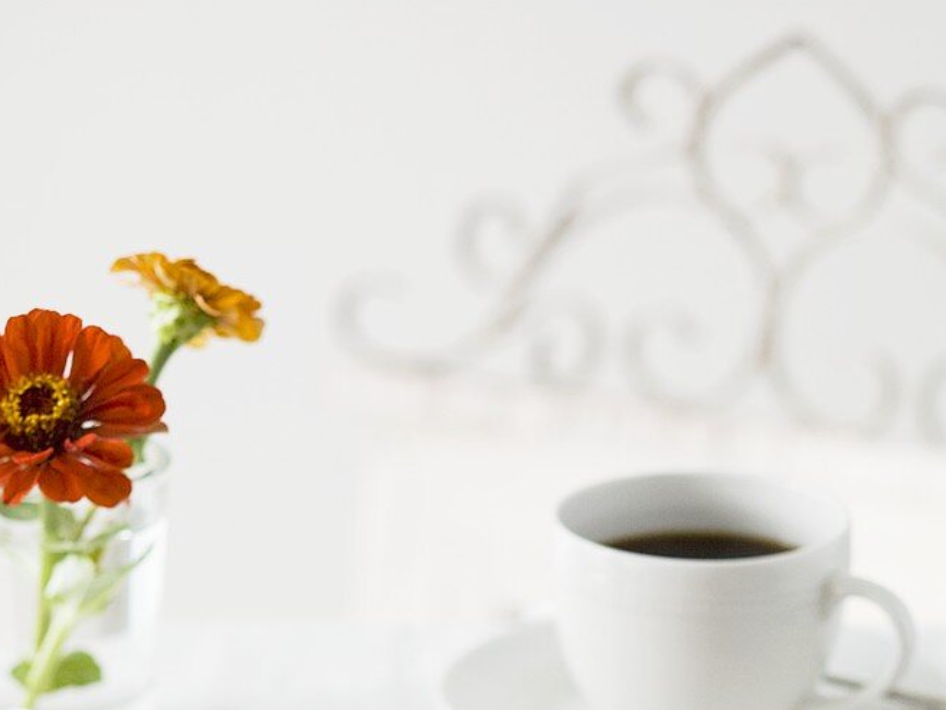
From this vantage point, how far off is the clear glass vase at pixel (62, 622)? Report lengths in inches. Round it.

33 in

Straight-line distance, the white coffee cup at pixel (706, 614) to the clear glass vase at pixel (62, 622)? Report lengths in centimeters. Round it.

20 cm

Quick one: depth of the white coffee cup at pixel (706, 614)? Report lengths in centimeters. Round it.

81 cm

